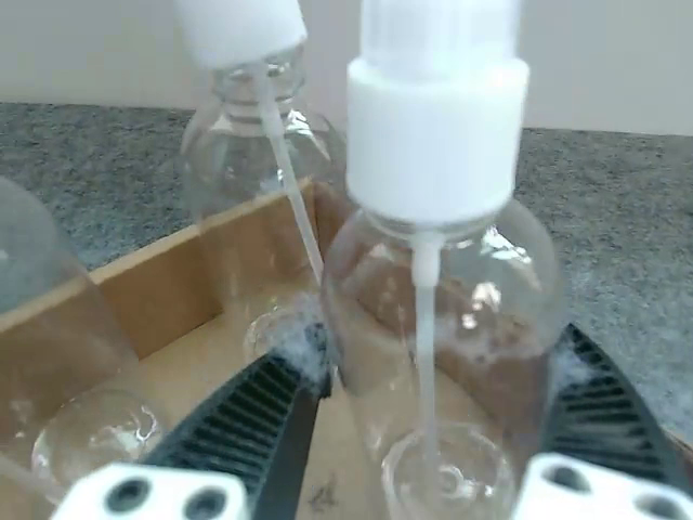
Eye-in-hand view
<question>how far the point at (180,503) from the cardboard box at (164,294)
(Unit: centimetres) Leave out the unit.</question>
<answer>9.9</answer>
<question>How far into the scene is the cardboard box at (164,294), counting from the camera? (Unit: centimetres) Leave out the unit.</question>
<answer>16.0</answer>
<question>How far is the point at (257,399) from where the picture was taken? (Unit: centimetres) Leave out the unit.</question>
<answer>9.9</answer>
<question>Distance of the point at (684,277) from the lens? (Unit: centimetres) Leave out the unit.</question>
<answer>19.4</answer>
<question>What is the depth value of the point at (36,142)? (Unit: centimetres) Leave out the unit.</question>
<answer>27.3</answer>
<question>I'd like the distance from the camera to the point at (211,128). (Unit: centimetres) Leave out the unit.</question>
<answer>10.2</answer>
